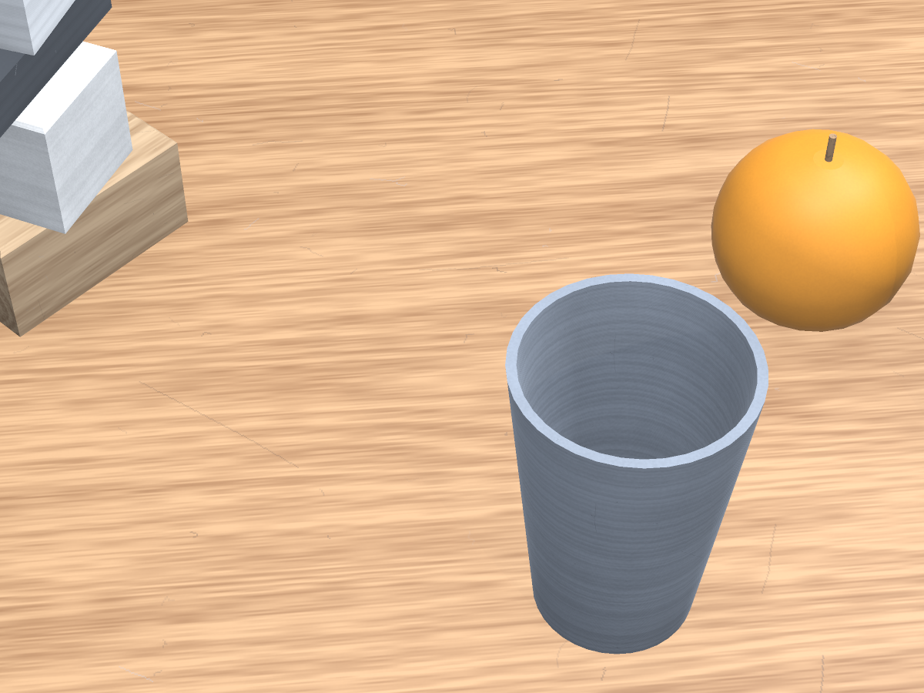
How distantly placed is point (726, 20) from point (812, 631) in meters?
0.302

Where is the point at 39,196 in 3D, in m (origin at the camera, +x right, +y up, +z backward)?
(-0.139, 0.049, -0.615)

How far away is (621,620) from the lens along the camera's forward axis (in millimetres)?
544

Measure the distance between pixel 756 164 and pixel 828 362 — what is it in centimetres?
7.4

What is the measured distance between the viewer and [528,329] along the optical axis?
0.515 meters

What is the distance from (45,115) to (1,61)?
2.2 cm

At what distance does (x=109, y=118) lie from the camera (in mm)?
630

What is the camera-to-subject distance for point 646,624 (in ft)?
1.800

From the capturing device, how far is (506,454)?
61.4 cm

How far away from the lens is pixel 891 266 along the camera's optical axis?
61.6 centimetres

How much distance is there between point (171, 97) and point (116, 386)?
0.501 ft

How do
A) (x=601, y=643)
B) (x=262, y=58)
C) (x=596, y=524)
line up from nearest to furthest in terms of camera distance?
(x=596, y=524)
(x=601, y=643)
(x=262, y=58)

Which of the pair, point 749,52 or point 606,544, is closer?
point 606,544

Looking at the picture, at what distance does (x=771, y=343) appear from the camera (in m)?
0.649

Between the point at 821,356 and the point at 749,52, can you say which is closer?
the point at 821,356

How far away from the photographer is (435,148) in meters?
0.718

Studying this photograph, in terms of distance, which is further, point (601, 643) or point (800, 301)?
point (800, 301)

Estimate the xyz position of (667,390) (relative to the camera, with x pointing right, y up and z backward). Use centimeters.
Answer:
(6.0, -1.3, -54.9)

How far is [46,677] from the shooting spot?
0.555m

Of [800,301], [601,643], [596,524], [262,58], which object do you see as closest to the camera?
[596,524]

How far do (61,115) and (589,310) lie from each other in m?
0.189

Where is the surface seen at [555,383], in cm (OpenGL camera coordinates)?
(2.7, -1.1, -54.1)

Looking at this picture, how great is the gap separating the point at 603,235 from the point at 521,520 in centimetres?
13.5
